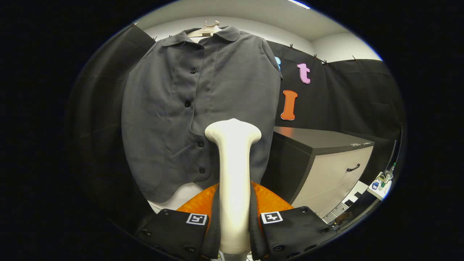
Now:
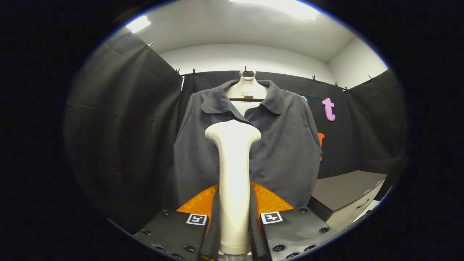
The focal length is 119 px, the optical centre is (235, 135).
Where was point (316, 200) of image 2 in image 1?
[286, 138]
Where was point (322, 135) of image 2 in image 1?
[294, 94]
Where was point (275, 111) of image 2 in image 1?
[228, 39]
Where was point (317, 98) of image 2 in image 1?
[292, 61]
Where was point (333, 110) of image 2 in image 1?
[308, 75]
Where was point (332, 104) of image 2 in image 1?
[308, 69]
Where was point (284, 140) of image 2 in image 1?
[235, 60]
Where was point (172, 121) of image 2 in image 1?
hidden
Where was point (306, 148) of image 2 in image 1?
[262, 69]
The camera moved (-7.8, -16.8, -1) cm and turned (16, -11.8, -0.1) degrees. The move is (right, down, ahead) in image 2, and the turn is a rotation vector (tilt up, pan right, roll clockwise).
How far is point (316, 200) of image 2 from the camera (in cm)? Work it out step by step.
Same point in image 1: (286, 138)
Lens distortion: too large to triangulate
Depth by eye ≈ 26.7 cm
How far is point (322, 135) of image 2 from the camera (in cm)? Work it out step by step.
Same point in image 1: (294, 94)
Lens distortion: too large to triangulate
Depth by eye ≈ 94.8 cm
